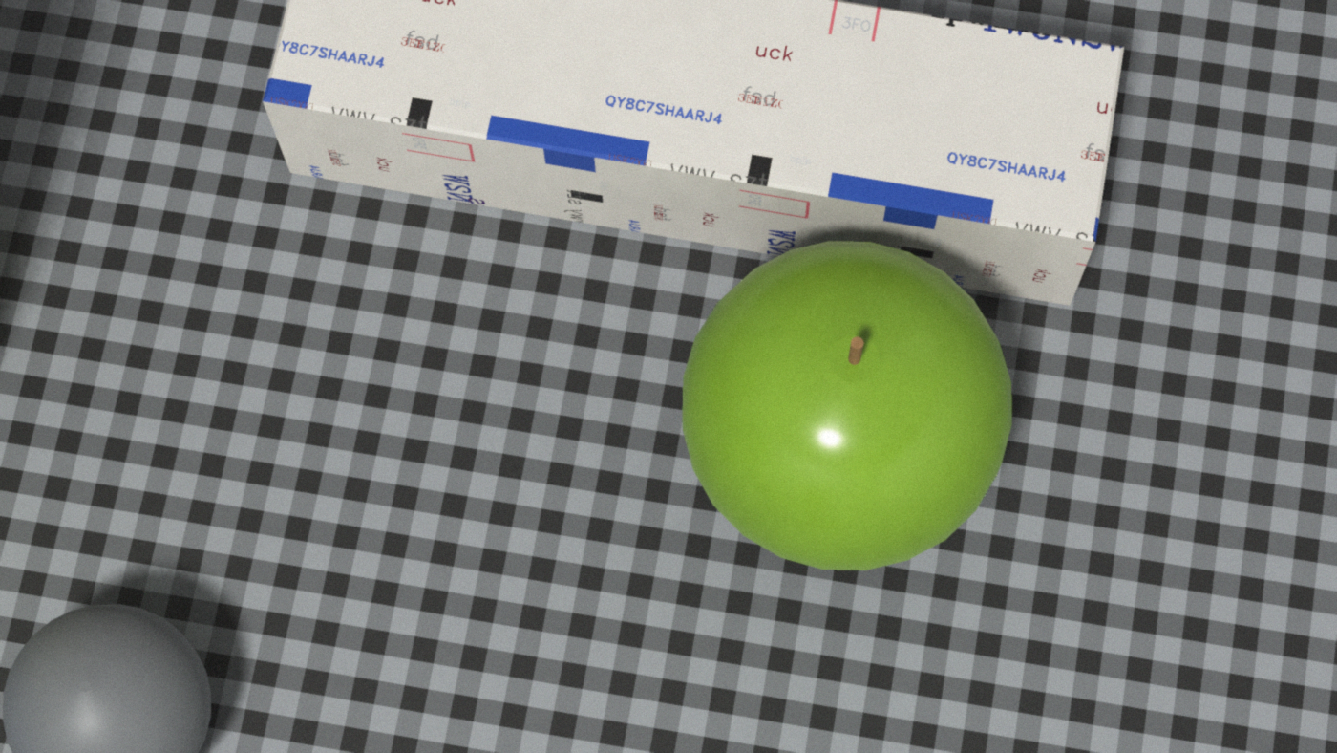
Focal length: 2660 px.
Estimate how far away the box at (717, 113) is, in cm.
57.5
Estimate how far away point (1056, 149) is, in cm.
57.0
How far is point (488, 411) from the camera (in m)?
0.598
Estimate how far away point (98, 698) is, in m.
0.536
